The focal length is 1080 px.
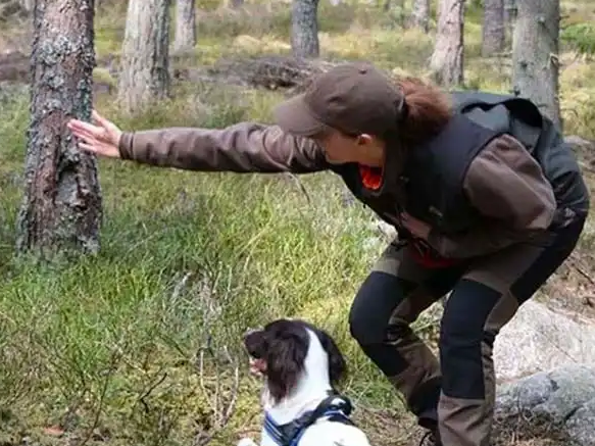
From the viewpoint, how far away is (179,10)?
2025 centimetres

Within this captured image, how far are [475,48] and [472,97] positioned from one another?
2164 cm

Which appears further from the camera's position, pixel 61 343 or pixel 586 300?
pixel 586 300

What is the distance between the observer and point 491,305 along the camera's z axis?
3.79 meters

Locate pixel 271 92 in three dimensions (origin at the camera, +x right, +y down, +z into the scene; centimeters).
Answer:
(-30, -156, 1301)

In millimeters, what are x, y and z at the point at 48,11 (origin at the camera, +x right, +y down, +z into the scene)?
(-1309, -1113, 5817)

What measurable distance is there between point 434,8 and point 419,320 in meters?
27.5

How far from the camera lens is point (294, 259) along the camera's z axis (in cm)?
608

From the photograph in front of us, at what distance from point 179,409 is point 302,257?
5.63ft

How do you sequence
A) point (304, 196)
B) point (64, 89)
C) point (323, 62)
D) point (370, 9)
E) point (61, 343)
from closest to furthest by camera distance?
point (61, 343) → point (64, 89) → point (304, 196) → point (323, 62) → point (370, 9)

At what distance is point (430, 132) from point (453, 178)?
6.9 inches

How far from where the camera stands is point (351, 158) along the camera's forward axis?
357 cm

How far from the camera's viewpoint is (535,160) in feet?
12.0

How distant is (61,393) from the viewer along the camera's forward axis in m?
4.49

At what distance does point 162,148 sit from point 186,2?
16.8 metres

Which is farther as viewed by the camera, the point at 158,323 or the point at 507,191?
the point at 158,323

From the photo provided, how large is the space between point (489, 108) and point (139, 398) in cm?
185

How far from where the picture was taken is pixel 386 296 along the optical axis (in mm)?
4152

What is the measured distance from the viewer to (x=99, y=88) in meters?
13.3

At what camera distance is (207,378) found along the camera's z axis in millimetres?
4917

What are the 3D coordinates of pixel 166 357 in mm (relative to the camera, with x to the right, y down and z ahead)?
(-594, 615, 4982)

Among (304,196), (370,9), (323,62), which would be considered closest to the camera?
(304,196)

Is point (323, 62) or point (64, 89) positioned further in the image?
point (323, 62)
